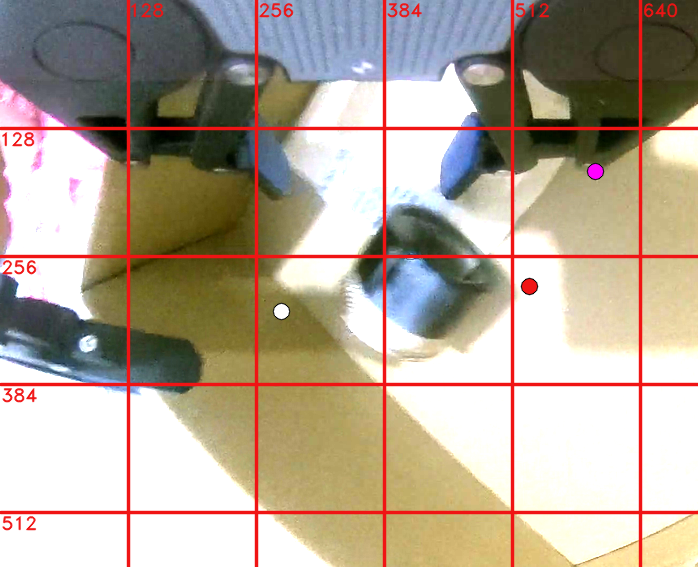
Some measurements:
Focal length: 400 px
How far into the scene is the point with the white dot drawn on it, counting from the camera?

22.4 centimetres

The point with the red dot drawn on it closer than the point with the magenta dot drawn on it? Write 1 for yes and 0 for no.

0

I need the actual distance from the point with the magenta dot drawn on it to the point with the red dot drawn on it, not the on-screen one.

6.0 centimetres

